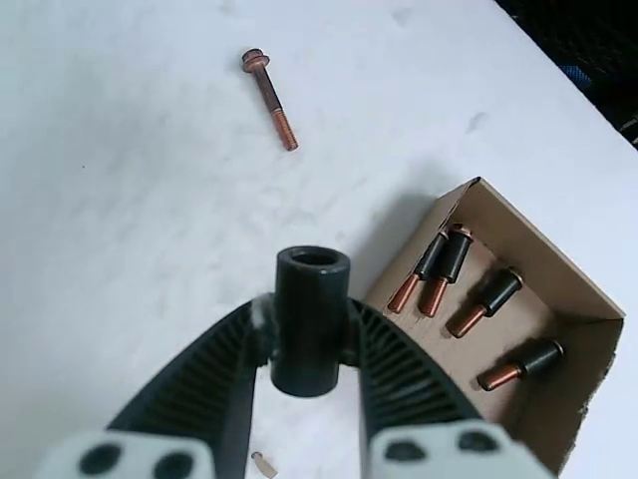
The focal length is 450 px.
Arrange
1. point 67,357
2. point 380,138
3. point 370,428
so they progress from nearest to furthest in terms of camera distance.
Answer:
1. point 370,428
2. point 67,357
3. point 380,138

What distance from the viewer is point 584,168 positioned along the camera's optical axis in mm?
456

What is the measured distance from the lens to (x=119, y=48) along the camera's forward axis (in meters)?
0.340

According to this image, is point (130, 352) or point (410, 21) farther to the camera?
point (410, 21)

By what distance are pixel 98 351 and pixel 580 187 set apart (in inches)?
17.72

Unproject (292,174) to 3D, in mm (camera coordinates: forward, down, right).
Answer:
(363, -53, -28)

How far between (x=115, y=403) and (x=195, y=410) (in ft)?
0.843

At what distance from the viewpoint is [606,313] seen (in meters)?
0.357

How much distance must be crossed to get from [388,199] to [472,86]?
147mm

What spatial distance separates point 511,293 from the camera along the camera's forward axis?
391mm

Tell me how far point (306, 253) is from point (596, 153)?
0.451m

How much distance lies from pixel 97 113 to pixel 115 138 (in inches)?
0.89

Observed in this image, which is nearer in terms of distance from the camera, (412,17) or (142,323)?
(142,323)

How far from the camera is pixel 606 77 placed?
0.748 meters

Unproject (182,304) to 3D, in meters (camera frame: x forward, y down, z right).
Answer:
(0.323, 0.047, -0.104)

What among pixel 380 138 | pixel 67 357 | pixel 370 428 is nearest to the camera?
pixel 370 428

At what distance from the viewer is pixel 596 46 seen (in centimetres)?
70.2

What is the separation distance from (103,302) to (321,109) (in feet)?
0.736

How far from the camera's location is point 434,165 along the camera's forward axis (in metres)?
0.400

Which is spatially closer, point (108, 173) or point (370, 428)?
point (370, 428)

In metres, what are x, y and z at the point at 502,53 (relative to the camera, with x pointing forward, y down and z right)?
(0.451, -0.186, 0.175)

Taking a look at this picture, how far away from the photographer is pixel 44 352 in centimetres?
29.6

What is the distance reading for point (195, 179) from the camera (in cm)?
33.9
